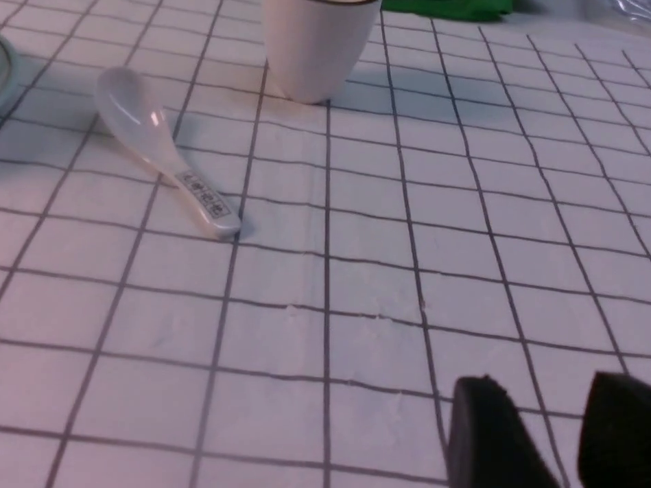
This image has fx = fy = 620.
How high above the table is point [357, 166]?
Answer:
about 0.0 cm
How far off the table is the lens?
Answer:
about 22.0 cm
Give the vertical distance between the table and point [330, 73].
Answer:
about 2.9 cm
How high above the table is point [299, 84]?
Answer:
about 1.7 cm
